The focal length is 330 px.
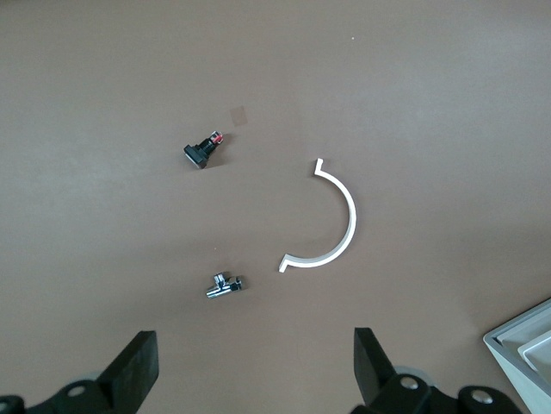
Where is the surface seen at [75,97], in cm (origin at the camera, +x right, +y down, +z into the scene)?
(-33.8, -18.9, 55.1)

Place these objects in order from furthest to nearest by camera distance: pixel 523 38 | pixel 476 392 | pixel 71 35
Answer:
pixel 71 35, pixel 523 38, pixel 476 392

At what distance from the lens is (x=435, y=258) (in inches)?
21.53

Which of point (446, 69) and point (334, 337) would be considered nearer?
point (446, 69)

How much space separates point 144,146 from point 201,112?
11.1 centimetres

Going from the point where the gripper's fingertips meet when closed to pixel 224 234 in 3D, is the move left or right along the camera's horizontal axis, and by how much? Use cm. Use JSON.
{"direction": "left", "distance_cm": 8.0}

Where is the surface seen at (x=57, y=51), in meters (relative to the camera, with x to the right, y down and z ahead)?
(-0.364, -0.262, 0.544)

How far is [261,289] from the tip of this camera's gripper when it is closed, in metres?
0.413

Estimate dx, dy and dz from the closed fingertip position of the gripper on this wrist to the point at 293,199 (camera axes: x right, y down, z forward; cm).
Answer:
(3.5, -8.0, 38.5)

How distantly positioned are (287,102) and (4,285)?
0.598 metres

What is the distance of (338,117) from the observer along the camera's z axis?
530 millimetres

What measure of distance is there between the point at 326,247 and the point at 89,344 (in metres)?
0.464

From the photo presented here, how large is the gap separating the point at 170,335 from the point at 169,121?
0.372 meters

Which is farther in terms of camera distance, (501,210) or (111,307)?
(111,307)

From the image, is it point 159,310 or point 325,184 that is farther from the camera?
point 159,310

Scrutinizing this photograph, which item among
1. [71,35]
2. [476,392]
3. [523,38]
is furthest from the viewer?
[71,35]

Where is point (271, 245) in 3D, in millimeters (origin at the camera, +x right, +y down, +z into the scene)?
(-11, 58, 561)

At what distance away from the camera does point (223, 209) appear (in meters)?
0.558

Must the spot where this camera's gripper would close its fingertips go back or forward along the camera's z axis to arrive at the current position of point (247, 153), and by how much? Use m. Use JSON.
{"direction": "forward", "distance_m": 0.381}

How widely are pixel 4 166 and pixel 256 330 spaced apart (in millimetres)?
520

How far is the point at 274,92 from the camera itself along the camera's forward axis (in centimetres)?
53.1

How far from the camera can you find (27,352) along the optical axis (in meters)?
0.609

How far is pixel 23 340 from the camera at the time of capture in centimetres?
60.7

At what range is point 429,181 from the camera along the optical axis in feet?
1.748

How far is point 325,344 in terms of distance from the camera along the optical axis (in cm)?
57.6

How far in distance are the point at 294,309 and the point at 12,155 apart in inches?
21.76

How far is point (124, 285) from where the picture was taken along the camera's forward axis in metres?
0.585
